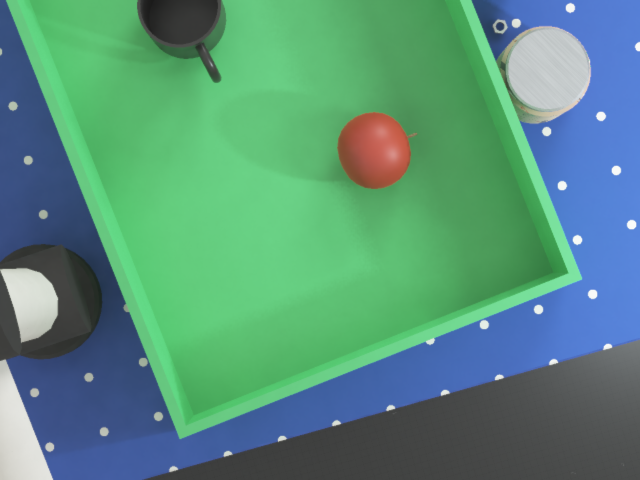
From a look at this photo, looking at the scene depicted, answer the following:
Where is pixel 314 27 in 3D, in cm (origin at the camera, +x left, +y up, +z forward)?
(0.5, 20.9, 190.9)

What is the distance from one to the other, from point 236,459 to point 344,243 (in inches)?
29.73

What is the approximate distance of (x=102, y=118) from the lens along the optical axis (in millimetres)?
1908

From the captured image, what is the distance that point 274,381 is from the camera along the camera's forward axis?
6.252 feet

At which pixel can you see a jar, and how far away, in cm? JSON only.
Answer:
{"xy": [544, 73], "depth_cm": 179.2}

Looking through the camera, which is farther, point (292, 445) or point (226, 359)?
point (292, 445)

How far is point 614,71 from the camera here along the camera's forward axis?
191.2cm

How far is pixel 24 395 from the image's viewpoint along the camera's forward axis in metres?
1.91

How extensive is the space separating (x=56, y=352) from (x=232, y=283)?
0.18 m

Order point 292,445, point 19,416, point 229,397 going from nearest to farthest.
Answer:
point 19,416
point 229,397
point 292,445

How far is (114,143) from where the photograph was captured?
190.8 cm

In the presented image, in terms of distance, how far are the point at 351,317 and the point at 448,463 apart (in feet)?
2.41

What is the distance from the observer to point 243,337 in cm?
190.6

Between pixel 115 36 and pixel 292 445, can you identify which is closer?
pixel 115 36

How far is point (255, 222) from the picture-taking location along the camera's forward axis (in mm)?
1907

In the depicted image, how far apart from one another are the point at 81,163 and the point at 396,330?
0.35 m

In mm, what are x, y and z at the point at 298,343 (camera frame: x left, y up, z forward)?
(21, -102, 1906)

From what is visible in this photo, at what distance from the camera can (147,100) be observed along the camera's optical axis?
1.91 m
